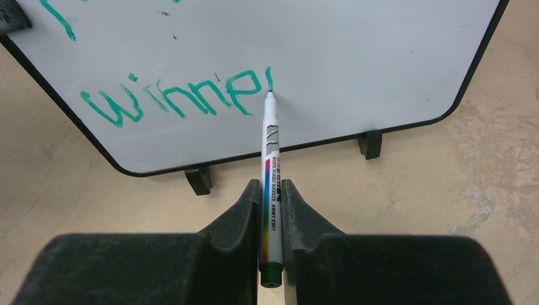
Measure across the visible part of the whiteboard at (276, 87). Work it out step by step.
True size: about 29.1 cm
Edge pixels: (45, 87), (460, 87)
Apparent size = 460 - 45 = 415 px
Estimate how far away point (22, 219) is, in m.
0.269
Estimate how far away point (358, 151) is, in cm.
27.0
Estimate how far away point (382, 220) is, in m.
0.263
